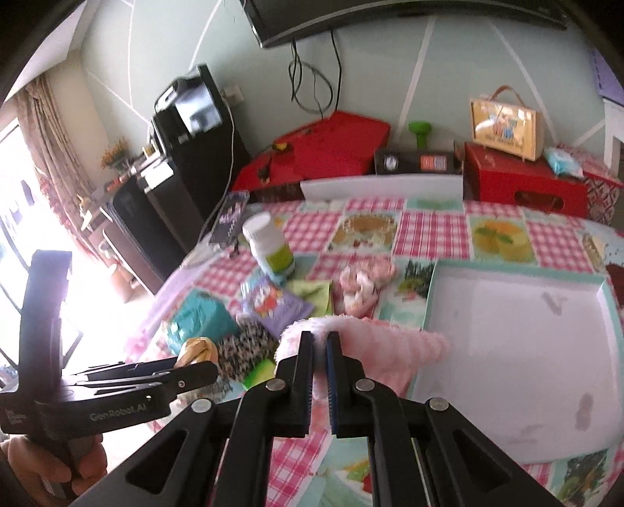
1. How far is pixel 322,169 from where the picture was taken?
56.9 cm
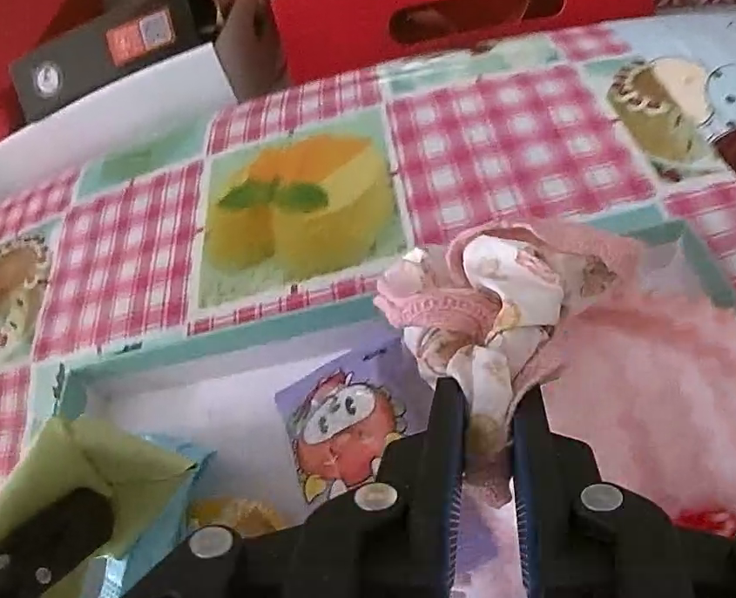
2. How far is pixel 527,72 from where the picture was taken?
30.9 cm
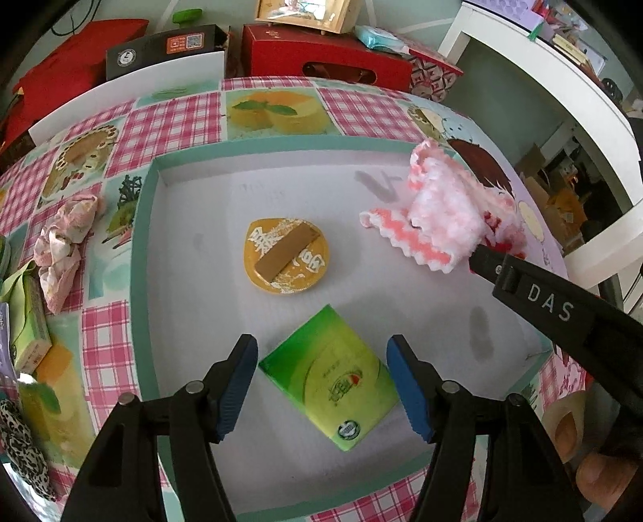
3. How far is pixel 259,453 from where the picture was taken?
10.9 cm
